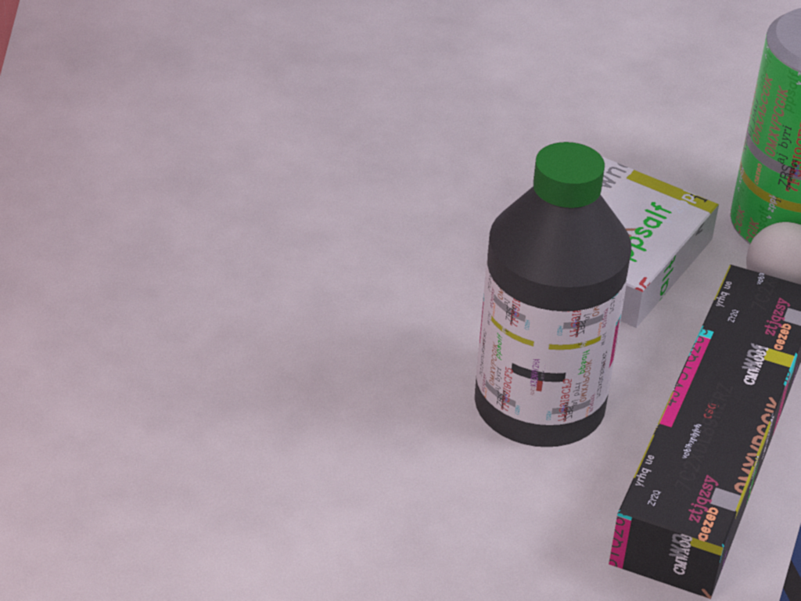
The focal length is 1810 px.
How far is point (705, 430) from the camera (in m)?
0.81
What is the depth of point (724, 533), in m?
0.76
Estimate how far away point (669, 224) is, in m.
0.94
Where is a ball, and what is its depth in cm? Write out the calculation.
Pixel: (777, 252)
Edges: (773, 224), (773, 275)
Apparent span = 275 - 224 = 51 px
Real span ~ 2.7 cm
Distance = focal length * real span / apparent span = 1810 * 2.7 / 51 = 95.8 cm
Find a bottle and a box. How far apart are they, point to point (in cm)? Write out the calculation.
Bottle: at (552, 304), depth ~ 78.9 cm
Box: at (712, 436), depth ~ 80.7 cm
Difference in the image plane ~ 9.4 cm
Depth difference = 80.7 - 78.9 = 1.8 cm
Straight-line distance = sqrt(difference in the image plane**2 + depth difference**2) = sqrt(9.4**2 + 1.8**2) = 9.6 cm
